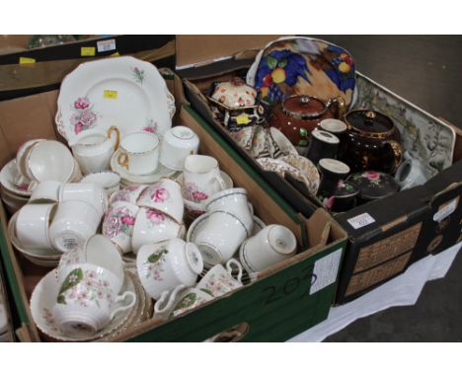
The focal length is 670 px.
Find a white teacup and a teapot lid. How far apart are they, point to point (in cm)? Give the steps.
White teacup: pixel (89, 300), depth: about 95.3 cm
Teapot lid: pixel (370, 123), depth: about 125.9 cm
Offset in the image plane: about 54.3 cm
Depth offset = 125.9 - 95.3 = 30.6 cm
Straight-line distance = sqrt(offset in the image plane^2 + depth offset^2) = sqrt(54.3^2 + 30.6^2) = 62.3 cm
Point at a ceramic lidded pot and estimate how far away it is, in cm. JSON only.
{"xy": [303, 116], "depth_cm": 129.0}
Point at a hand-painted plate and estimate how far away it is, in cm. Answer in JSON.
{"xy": [114, 99], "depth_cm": 131.4}
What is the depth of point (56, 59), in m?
1.245
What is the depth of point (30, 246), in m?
1.082
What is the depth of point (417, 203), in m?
1.075
